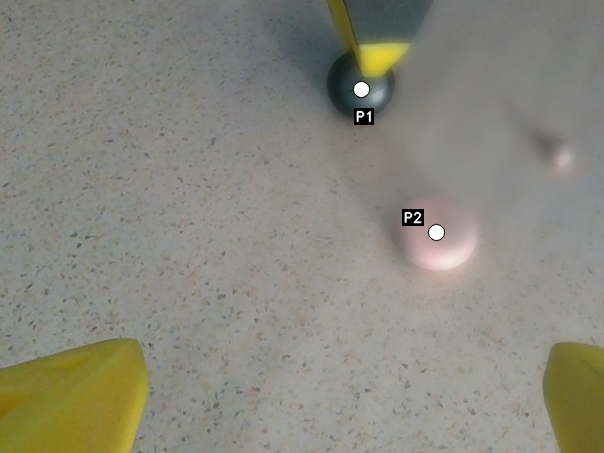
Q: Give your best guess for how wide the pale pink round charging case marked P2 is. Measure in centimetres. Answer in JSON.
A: {"value_cm": 4.7}
